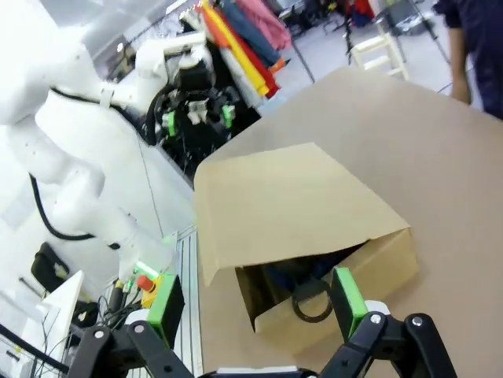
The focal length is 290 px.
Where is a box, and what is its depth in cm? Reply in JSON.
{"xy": [320, 206], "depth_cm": 29.6}
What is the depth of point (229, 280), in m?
0.454
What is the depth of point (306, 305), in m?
0.254
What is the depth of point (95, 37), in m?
3.767
